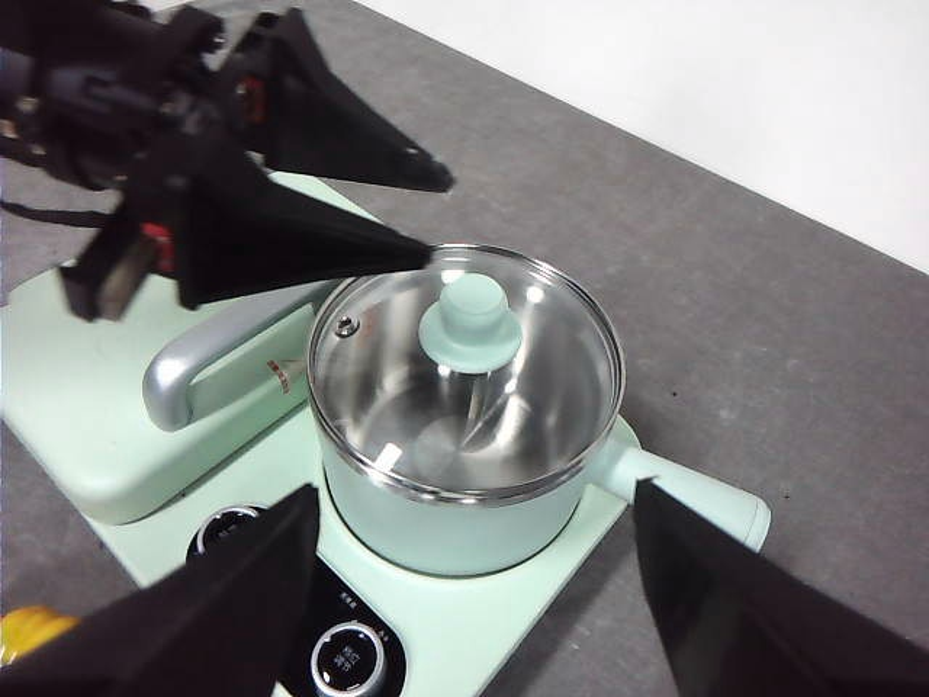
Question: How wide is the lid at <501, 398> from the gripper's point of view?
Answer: Close to 151 millimeters.

